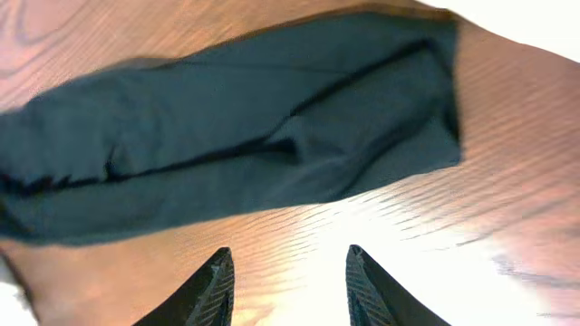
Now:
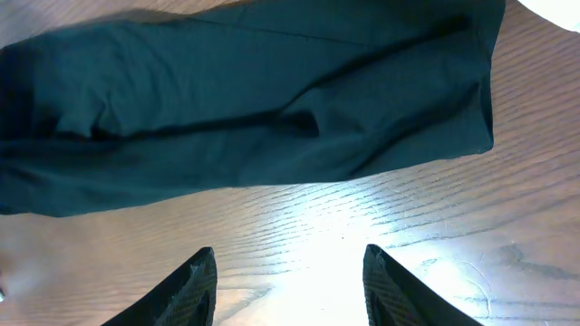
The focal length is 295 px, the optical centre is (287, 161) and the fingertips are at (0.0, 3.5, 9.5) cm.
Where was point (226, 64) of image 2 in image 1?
[215, 99]
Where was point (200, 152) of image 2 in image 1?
[199, 184]
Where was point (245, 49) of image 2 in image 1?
[231, 84]
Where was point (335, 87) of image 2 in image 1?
[311, 114]
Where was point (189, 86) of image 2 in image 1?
[186, 122]
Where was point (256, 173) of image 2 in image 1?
[253, 200]
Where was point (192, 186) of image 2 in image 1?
[197, 215]
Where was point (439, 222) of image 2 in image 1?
[428, 234]
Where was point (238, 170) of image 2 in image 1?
[237, 199]
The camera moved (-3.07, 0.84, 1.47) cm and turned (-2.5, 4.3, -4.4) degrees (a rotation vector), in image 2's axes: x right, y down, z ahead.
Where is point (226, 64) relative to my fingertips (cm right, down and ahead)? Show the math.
In image 1: (215, 99)
Lens distortion: small
Without the rotation = (215, 99) rotated by (2.5, -4.3, 4.4) degrees = (196, 78)
Parallax in x = 196 - 226 = -30 px
Pixels from centre = 196 - 287 = -91 px
Depth = (focal length * move right - pixels from centre * move ahead) / parallax = (295 * (-3.07) - (-91) * 1.47) / (-30) = (-905.65 - (-133.77)) / (-30) = -771.88 / (-30) = 25.7 cm
Right of the camera = (x - centre x) * depth / focal length = (226 - 287) * 25.7 / 295 = -5.3 cm
Down from the camera = (y - centre y) * depth / focal length = (64 - 161) * 25.7 / 295 = -8.5 cm
From the fingertips = (right, down, depth) - fingertips = (-5.3, -8.5, 25.7) - (0.0, 3.5, 9.5) = (-5.3, -12.0, 16.2) cm
If I closed now, would that point be between the fingertips? no
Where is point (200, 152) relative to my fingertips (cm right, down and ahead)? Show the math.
In image 1: (199, 184)
Lens distortion: small
Without the rotation = (199, 184) rotated by (2.5, -4.3, 4.4) degrees = (173, 164)
Parallax in x = 173 - 200 = -27 px
Pixels from centre = 173 - 287 = -114 px
Depth = (focal length * move right - pixels from centre * move ahead) / parallax = (295 * (-3.07) - (-114) * 1.47) / (-27) = (-905.65 - (-167.58)) / (-27) = -738.07 / (-27) = 27.3 cm
Right of the camera = (x - centre x) * depth / focal length = (200 - 287) * 27.3 / 295 = -8.1 cm
Down from the camera = (y - centre y) * depth / focal length = (152 - 161) * 27.3 / 295 = -0.8 cm
From the fingertips = (right, down, depth) - fingertips = (-8.1, -0.8, 27.3) - (0.0, 3.5, 9.5) = (-8.1, -4.3, 17.8) cm
If I closed now, would that point be between the fingertips? no
